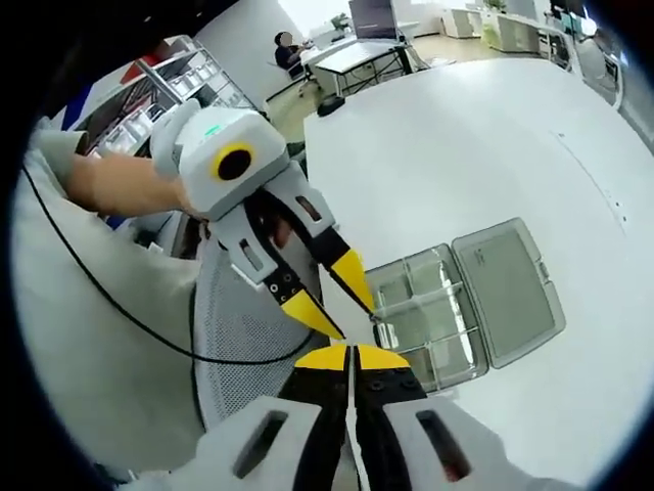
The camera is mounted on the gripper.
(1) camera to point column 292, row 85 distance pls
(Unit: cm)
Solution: 332.2
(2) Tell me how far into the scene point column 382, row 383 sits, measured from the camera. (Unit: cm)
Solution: 7.1
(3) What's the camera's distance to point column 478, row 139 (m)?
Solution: 0.326
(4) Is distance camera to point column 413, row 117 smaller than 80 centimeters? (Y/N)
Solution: Y
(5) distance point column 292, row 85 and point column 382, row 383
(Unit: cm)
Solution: 476.9
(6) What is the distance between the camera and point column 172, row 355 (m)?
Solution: 0.169
